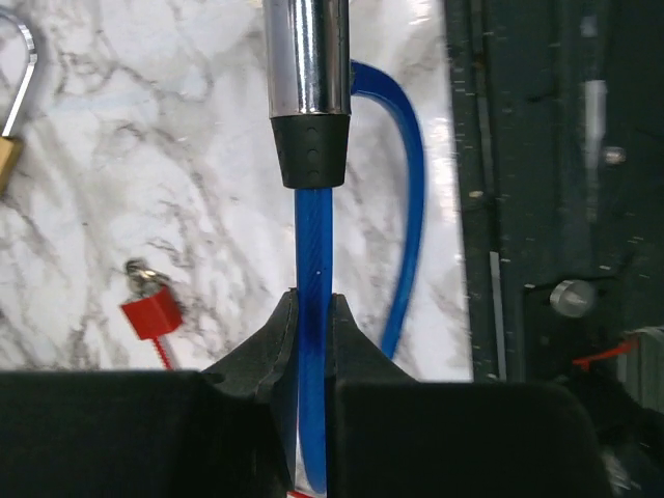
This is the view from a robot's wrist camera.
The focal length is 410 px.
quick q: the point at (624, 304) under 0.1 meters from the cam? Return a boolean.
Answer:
False
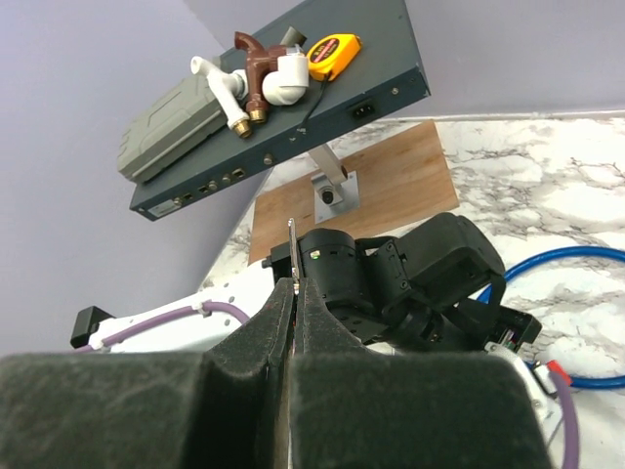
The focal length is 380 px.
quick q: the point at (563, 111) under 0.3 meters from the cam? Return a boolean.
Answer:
False
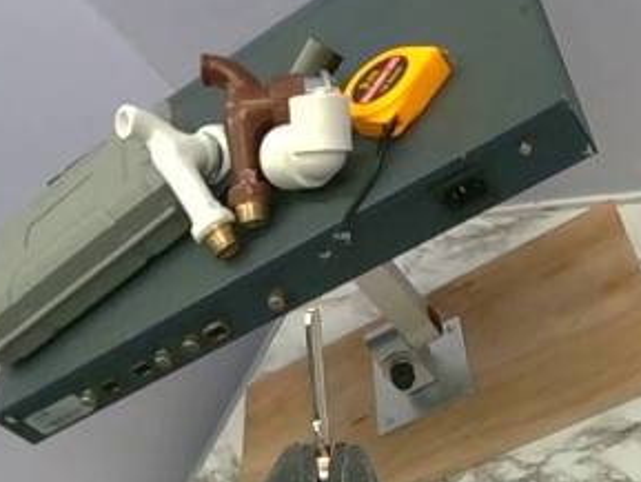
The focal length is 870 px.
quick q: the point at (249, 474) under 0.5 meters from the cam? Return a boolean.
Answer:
False
